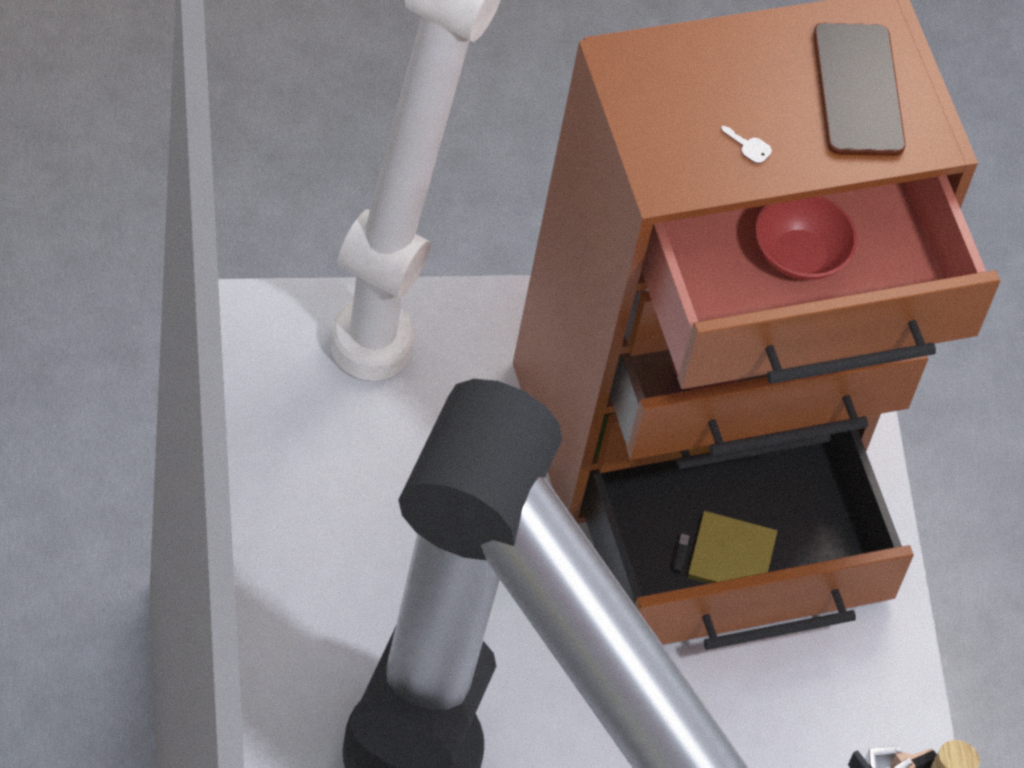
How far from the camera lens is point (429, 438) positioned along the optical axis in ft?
9.027

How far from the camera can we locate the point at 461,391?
2764mm

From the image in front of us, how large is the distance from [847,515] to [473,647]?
0.578m

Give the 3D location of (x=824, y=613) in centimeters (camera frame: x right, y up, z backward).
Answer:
(31.2, -22.9, -335.5)

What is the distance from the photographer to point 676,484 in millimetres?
3400

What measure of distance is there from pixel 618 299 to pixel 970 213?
1.543m

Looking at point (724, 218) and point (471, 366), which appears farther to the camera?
point (471, 366)

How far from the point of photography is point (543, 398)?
337.2cm

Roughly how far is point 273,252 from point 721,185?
1.460m

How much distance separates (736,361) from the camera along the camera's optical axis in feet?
9.658

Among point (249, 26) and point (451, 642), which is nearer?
point (451, 642)

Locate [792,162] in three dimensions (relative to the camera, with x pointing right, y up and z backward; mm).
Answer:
(248, 196, -2977)

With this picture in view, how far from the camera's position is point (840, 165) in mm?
2981

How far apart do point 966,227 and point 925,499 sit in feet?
4.197

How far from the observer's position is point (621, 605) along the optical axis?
2748 millimetres

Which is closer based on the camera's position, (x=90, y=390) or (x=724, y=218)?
(x=724, y=218)

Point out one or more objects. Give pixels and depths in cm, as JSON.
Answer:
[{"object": "key", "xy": [750, 147], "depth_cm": 297.7}, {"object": "phone", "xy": [859, 89], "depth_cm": 301.9}]

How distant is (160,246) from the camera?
431.5 cm
